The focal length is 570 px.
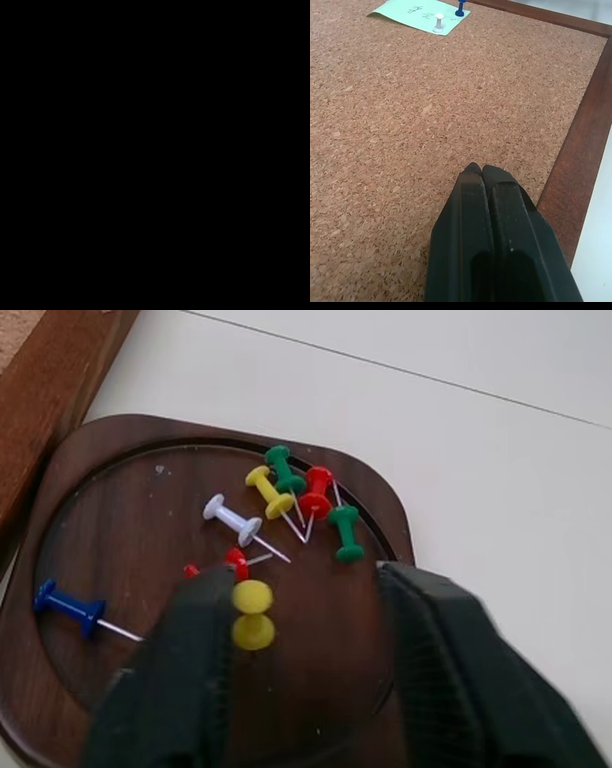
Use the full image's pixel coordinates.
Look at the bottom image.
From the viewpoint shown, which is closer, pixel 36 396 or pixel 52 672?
pixel 52 672

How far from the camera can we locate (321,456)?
0.16 meters

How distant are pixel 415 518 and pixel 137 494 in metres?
0.08

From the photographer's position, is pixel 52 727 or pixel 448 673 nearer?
pixel 448 673

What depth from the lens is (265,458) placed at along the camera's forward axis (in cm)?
15.3

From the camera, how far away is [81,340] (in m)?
0.15

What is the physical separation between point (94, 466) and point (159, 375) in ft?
0.17

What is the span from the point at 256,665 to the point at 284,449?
61mm

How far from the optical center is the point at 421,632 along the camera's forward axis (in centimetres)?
7.7

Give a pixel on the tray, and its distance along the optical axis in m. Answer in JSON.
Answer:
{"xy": [300, 695], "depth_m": 0.120}

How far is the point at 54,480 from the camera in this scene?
12.5cm

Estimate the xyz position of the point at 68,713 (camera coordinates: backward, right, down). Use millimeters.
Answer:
(-101, -44, 33)

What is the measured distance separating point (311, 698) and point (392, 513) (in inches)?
2.32

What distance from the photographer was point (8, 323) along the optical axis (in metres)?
0.15

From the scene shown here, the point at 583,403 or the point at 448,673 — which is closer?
the point at 448,673

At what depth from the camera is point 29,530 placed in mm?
116

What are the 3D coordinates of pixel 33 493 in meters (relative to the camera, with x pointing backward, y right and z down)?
(-0.125, -0.064, -0.011)

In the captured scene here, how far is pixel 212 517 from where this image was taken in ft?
0.46
